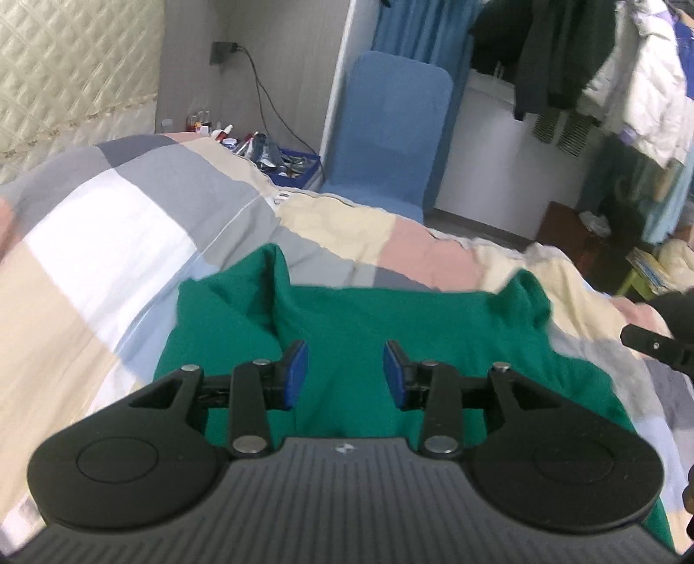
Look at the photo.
Under 9.1 inches from the camera, the green garment at (347, 330)? Answer: Nope.
Is the bed at (130, 243) more in the foreground than the point at (464, 161)? Answer: Yep.
I'm wondering how far the green garment at (347, 330) is from the bed at (130, 243). Reply in plain English. Answer: The direct distance between the bed at (130, 243) and the green garment at (347, 330) works out to 10.6 inches.
